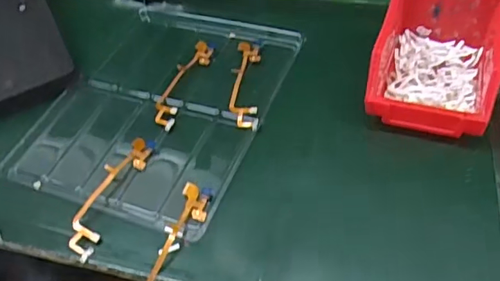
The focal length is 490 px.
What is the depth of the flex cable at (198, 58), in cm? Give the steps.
Edges: (206, 42), (158, 124)
True size ≈ 10.2 cm
Size in the image = √((206 − 158)² + (124 − 42)²) = 95 px
Depth = focal length × true size ÷ size in the image = 490 × 10.2 ÷ 95 = 52.6 cm
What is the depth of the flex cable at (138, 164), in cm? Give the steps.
Edges: (142, 138), (72, 250)
True size ≈ 11.9 cm
Size in the image = √((142 − 72)² + (250 − 138)²) = 132 px
Depth = focal length × true size ÷ size in the image = 490 × 11.9 ÷ 132 = 44.2 cm
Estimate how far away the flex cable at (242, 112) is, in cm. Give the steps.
Edges: (246, 41), (242, 128)
True size ≈ 9.2 cm
Size in the image = √((246 − 242)² + (128 − 41)²) = 87 px
Depth = focal length × true size ÷ size in the image = 490 × 9.2 ÷ 87 = 51.8 cm
